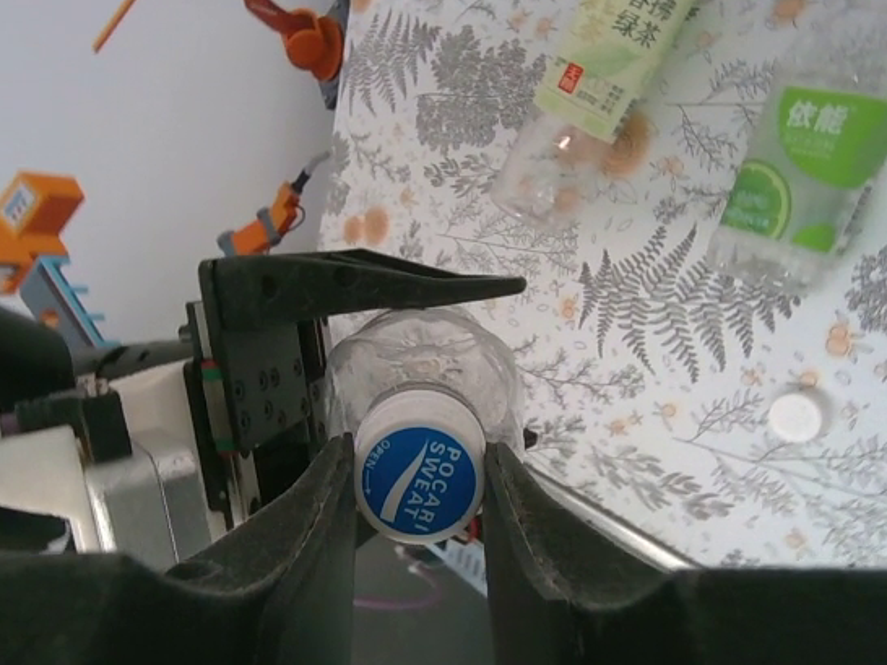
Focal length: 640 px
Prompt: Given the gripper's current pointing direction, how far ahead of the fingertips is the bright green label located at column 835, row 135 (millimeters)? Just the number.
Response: 198

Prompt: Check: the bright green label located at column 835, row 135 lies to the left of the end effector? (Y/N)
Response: N

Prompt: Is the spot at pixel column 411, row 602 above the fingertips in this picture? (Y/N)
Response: N

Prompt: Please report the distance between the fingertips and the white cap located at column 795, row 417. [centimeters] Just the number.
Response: 29.8

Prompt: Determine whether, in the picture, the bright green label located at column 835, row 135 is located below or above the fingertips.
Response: above

